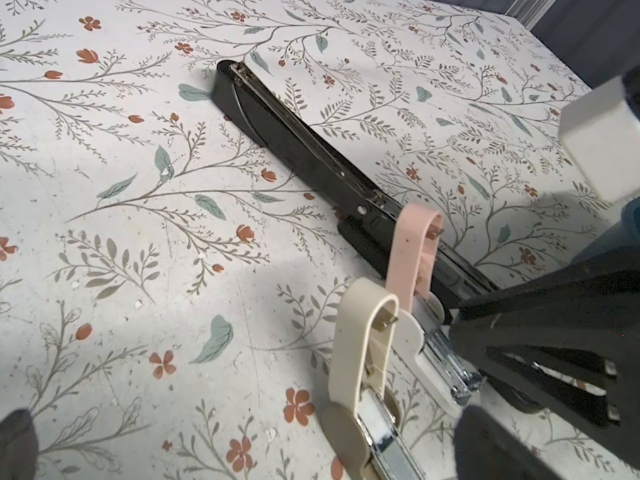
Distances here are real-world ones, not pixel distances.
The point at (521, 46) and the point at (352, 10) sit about 318 millimetres from each other.
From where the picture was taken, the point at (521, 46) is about 686 millimetres away.
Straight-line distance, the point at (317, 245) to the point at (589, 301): 138 millimetres.
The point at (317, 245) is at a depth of 278 millimetres.
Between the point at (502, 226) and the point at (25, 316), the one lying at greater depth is the point at (502, 226).
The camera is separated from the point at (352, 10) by 508 millimetres.
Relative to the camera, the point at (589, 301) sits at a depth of 193 millimetres.
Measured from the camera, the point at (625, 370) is 181 millimetres away.
